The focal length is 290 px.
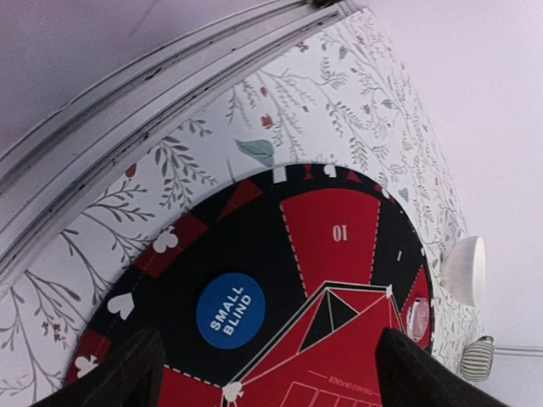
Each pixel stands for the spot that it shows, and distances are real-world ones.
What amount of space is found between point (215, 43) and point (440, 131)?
0.423m

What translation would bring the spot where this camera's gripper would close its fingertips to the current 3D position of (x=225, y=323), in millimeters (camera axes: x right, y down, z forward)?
(-27, 23, 68)

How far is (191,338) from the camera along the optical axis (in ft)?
0.490

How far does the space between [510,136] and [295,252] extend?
1.461ft

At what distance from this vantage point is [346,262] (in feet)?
0.799

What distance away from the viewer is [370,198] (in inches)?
10.90

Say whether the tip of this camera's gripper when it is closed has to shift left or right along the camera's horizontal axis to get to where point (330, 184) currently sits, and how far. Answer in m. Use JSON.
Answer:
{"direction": "right", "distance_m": 0.051}

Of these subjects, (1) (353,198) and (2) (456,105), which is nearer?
(1) (353,198)

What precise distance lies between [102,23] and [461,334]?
2.487ft

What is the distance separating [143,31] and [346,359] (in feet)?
1.005

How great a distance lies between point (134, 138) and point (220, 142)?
54mm

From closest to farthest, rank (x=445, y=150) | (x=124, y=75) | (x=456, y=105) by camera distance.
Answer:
(x=124, y=75), (x=456, y=105), (x=445, y=150)

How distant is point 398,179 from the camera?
1.081ft

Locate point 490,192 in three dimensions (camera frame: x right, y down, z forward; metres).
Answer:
(0.435, -0.014, 0.454)

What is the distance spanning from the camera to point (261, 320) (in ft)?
0.587

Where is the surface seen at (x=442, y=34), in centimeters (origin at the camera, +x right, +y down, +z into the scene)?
(26.0, -24.9, 33.2)

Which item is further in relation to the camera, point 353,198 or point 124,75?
point 353,198

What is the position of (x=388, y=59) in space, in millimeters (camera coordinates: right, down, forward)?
(174, -206, 367)

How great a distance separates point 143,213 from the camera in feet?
0.475

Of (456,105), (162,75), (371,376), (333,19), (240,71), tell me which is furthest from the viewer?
(456,105)

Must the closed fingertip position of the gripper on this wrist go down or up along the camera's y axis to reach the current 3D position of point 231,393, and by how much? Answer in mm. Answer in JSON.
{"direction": "down", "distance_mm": 75}

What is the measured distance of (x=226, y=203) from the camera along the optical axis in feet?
0.576

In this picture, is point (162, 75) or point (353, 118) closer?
point (162, 75)

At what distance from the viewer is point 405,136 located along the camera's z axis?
0.363m

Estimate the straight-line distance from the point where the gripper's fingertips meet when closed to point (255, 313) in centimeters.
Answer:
8.6

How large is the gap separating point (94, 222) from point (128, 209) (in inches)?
0.77

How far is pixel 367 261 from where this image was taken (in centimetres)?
26.5
